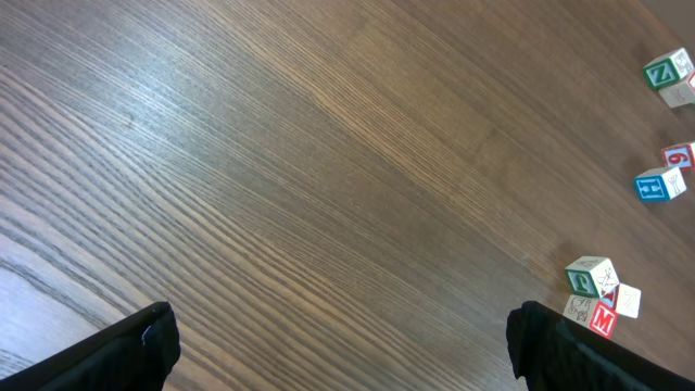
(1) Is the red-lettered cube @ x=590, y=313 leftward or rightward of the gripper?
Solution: right
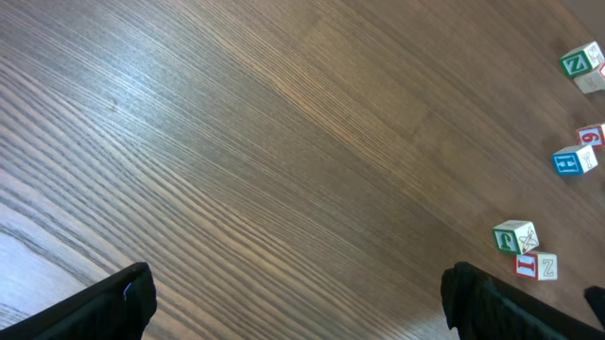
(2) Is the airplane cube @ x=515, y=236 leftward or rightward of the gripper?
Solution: right
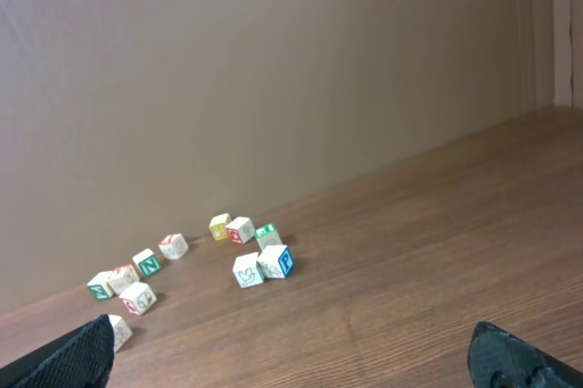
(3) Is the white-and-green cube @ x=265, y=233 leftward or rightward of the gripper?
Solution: left
